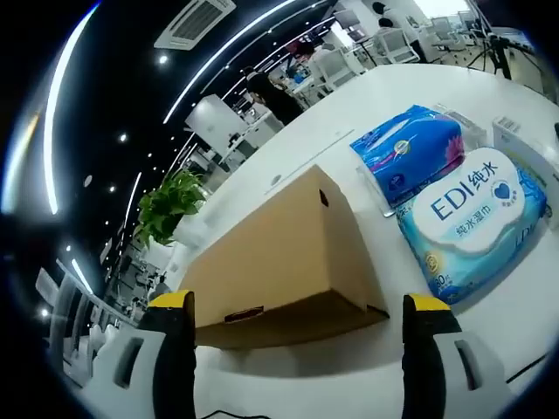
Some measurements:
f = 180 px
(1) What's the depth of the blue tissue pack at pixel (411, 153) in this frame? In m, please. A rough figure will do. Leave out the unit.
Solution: 0.16
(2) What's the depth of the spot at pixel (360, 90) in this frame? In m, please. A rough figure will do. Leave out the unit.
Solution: 0.57
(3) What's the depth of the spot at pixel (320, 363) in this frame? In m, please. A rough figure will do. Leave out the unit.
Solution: 0.14
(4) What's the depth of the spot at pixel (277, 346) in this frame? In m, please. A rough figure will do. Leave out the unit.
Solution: 0.18
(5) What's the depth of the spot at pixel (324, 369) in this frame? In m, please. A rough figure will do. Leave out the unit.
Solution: 0.13
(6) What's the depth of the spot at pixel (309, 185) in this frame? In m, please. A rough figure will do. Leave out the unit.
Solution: 0.17
